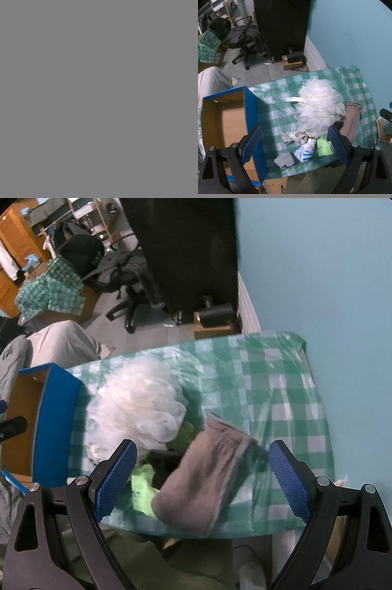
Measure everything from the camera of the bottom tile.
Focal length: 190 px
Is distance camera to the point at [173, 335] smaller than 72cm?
no
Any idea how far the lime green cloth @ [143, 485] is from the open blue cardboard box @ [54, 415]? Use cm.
24.6cm
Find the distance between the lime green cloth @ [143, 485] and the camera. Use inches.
11.5in
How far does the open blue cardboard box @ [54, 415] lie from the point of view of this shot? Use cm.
32.0cm
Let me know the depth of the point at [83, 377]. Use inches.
16.4in
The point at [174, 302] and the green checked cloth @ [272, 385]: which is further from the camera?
the point at [174, 302]
